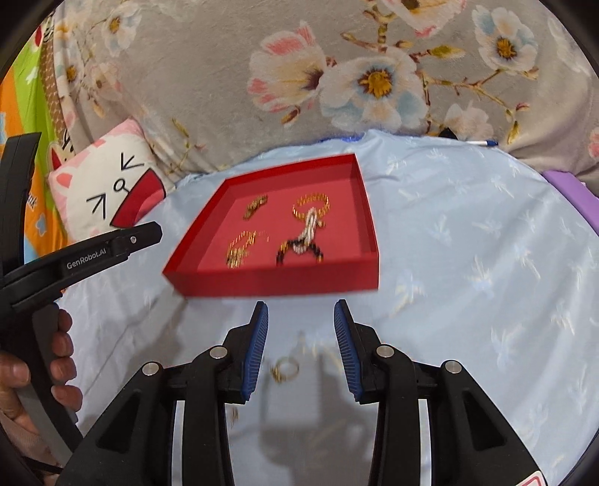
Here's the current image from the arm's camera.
The pen at column 483, row 142 sits three hundred fifty-four millimetres from the camera.
The surface at column 288, row 353 sits one hundred ninety millimetres from the camera.
The surface at column 128, row 377 sits one hundred eighty-eight millimetres from the camera.
The surface at column 140, row 187 sits four hundred eighty-three millimetres from the camera.
The surface at column 323, row 351 sits one hundred eighty-four millimetres from the camera.
The surface at column 296, row 234 sits three hundred eleven millimetres from the camera.
The surface at column 285, row 384 and the pen at column 483, row 142 sit about five hundred seventy-nine millimetres from each other.
